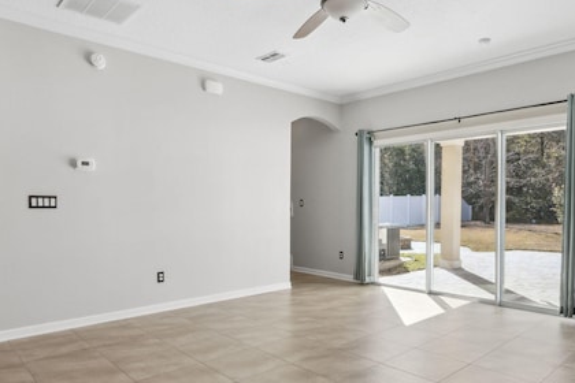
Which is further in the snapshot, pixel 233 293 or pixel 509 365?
pixel 233 293

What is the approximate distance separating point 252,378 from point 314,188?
4.75 m

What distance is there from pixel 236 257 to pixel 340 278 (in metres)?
2.07

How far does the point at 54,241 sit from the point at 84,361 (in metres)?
1.37

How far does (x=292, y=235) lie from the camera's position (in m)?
7.94

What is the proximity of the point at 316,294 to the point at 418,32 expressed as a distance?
3.47m

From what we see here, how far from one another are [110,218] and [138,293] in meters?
0.88

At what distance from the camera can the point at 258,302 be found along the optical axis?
17.3 feet

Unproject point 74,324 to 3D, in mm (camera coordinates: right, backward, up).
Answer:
(-2069, -4330, -1319)

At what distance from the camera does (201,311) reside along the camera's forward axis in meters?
4.92

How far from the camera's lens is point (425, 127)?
5.70 meters

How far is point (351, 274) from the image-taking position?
22.1 feet

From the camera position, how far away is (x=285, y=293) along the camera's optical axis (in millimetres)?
5824

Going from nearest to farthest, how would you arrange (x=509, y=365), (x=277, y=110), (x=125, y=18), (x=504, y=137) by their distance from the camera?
(x=509, y=365)
(x=125, y=18)
(x=504, y=137)
(x=277, y=110)

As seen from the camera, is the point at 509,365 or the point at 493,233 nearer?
the point at 509,365

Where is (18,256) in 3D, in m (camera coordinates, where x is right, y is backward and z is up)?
(-2.43, -4.10, -0.60)

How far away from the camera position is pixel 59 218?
14.2 ft

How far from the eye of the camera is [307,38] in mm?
4499

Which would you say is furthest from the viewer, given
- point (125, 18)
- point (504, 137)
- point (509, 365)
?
point (504, 137)

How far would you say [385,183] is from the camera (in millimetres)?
6444

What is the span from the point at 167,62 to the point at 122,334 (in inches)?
118

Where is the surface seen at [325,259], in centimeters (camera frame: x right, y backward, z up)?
(66, -722, -117)
